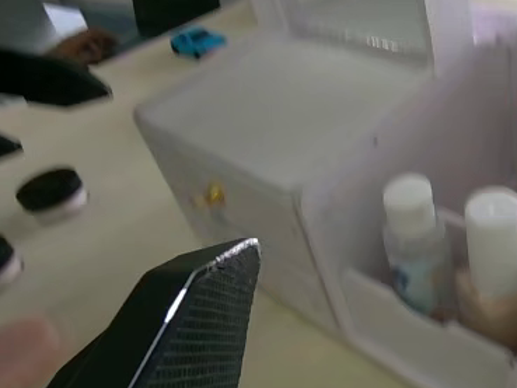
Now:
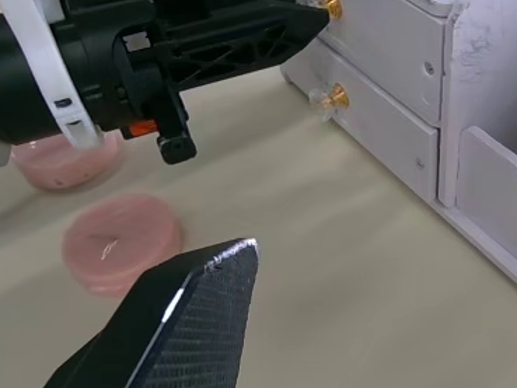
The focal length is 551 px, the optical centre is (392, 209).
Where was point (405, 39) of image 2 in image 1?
[272, 217]
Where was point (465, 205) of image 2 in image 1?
[361, 331]
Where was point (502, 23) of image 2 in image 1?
[345, 187]
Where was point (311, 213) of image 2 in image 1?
hidden
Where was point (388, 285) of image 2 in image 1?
out of view
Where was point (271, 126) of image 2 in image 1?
hidden
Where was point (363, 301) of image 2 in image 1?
out of view
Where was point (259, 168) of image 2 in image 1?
hidden
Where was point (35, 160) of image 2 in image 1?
out of view
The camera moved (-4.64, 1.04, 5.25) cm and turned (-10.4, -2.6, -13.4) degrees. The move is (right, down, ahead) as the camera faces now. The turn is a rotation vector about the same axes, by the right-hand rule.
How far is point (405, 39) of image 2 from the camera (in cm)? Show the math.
Match in image 1: (272, 217)
Lens distortion: small
With the camera's turn undone = (272, 217) rotated by (10.4, 2.6, 13.4) degrees = (309, 92)
Parallax in x = 309 - 405 = -96 px
Pixels from centre = 309 - 392 = -83 px
Depth = (focal length * move right - pixels from centre * move ahead) / parallax = (551 * (-4.64) - (-83) * 5.25) / (-96) = (-2556.64 - (-435.75)) / (-96) = -2120.89 / (-96) = 22.1 cm
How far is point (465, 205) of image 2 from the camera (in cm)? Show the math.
Match in image 1: (361, 331)
Lens distortion: small
With the camera's turn undone = (361, 331) rotated by (10.4, 2.6, 13.4) degrees = (371, 222)
Parallax in x = 371 - 465 = -94 px
Pixels from centre = 371 - 392 = -21 px
Depth = (focal length * move right - pixels from centre * move ahead) / parallax = (551 * (-4.64) - (-21) * 5.25) / (-94) = (-2556.64 - (-110.25)) / (-94) = -2446.39 / (-94) = 26.0 cm
